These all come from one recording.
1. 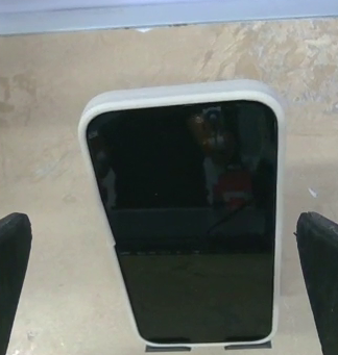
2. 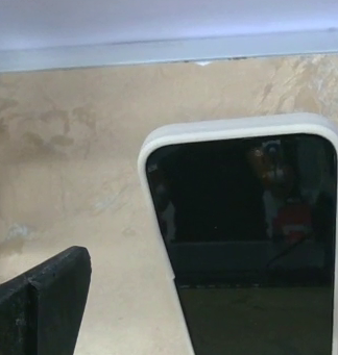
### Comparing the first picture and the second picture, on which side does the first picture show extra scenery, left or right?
Right

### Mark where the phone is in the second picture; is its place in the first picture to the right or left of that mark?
Left

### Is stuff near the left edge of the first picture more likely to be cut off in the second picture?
No

